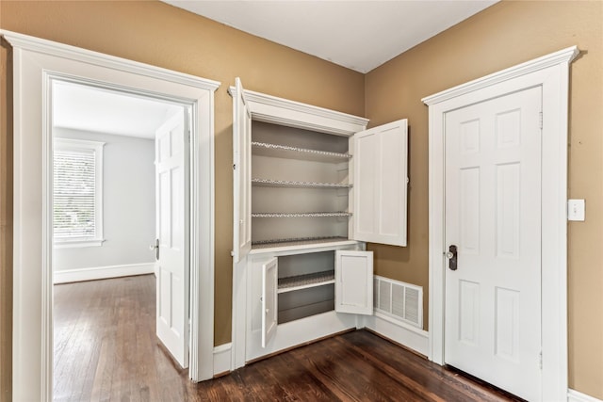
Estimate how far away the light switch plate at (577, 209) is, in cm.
176.3
